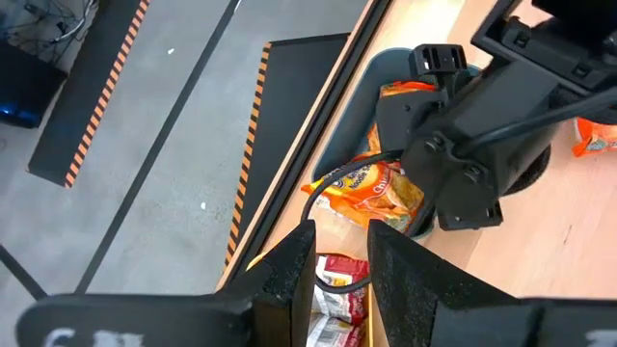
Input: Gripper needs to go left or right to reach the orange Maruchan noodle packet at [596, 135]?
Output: right
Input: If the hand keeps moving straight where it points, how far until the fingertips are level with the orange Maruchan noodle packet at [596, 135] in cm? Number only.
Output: 20.3
